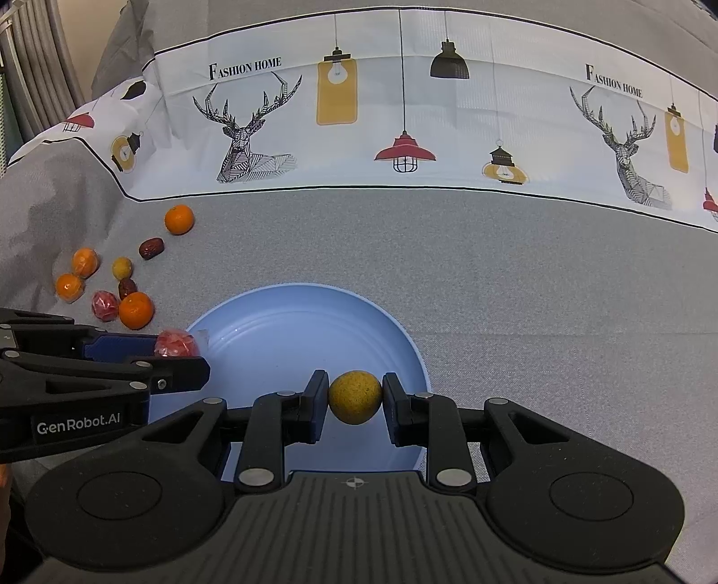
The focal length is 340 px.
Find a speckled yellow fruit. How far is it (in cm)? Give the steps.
Position in the image: (356, 396)
Edges: (355, 370), (355, 425)
Size in pixels = 425 - 370 = 55 px
True size ≈ 2.2 cm
Distance = focal length * true size / size in pixels = 340 * 2.2 / 55 = 13.6 cm
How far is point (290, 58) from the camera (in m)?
0.416
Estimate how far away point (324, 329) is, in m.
0.260
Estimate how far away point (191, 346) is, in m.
0.170
